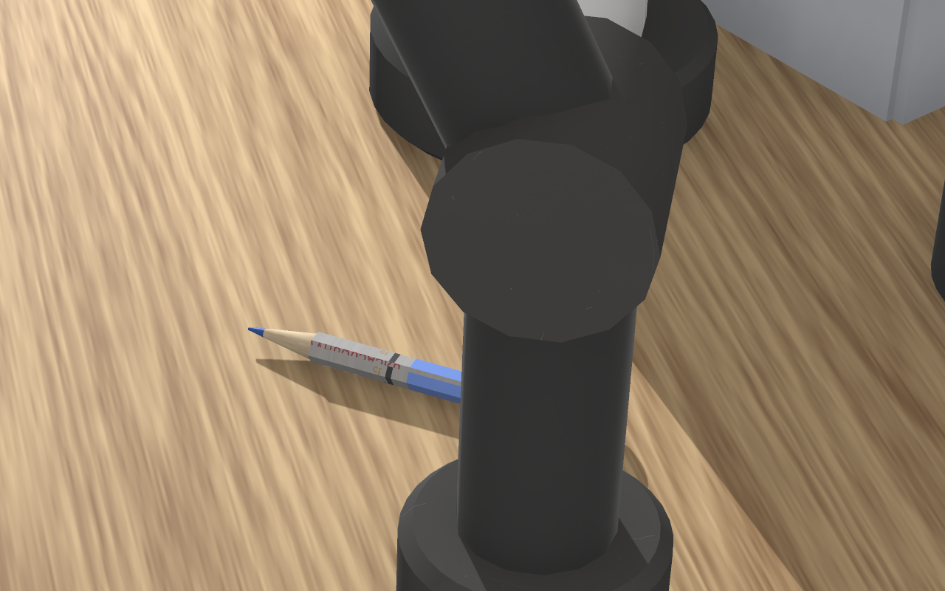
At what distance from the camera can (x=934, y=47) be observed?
38.15 inches

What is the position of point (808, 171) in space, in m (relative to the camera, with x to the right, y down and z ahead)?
(0.125, -0.046, 0.950)

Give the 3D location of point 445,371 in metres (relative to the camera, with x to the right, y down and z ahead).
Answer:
(-0.009, 0.024, 0.824)

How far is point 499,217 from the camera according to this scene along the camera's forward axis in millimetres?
630

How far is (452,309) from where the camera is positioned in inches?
34.22

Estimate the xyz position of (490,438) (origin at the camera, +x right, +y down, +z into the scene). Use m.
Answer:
(0.005, 0.038, 0.686)

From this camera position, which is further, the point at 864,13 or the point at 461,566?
the point at 864,13

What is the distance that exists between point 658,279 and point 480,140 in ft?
0.897

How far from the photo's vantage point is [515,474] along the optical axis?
27.06 inches

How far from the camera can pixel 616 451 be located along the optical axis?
69.6 centimetres

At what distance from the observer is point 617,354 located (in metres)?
0.674

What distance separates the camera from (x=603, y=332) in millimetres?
664

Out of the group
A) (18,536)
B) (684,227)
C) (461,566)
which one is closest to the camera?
(461,566)

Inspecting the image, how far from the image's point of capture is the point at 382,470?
0.797 metres

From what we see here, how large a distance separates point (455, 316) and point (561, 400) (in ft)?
0.647

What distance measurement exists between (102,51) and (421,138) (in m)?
0.146

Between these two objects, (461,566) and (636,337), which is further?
(636,337)

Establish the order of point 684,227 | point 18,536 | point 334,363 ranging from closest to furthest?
point 18,536
point 334,363
point 684,227

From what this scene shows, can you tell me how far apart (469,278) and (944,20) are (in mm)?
383

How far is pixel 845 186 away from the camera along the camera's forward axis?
94.2 centimetres

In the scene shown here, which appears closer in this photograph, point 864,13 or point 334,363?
point 334,363

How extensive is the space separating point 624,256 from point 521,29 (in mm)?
62

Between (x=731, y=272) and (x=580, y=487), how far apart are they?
0.720 ft
